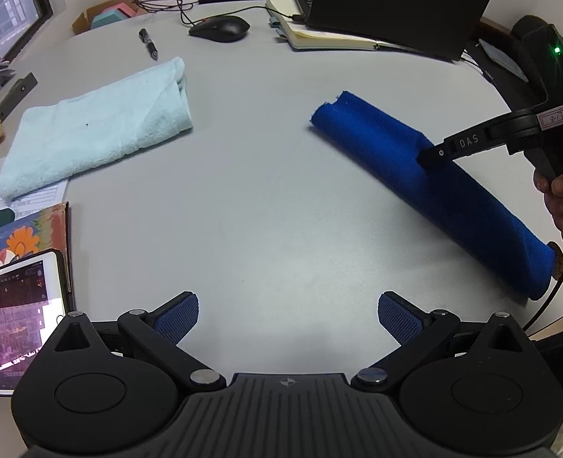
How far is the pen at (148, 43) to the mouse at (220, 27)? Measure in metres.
0.130 metres or so.

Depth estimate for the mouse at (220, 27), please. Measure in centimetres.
It's about 37.3 centimetres away.

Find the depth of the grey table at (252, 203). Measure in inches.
10.6 inches, roughly.

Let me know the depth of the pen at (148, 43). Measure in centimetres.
That's 37.6 centimetres.

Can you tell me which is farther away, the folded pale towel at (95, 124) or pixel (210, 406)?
The folded pale towel at (95, 124) is the farther one.

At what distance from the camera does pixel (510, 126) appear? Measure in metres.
0.136 metres.

